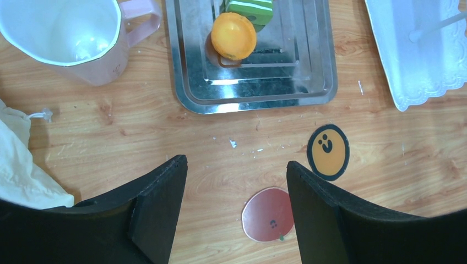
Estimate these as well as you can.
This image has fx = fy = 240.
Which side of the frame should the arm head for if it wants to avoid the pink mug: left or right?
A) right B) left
A
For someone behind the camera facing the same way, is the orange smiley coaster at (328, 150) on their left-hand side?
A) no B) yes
A
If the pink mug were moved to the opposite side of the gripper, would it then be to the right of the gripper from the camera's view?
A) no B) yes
B
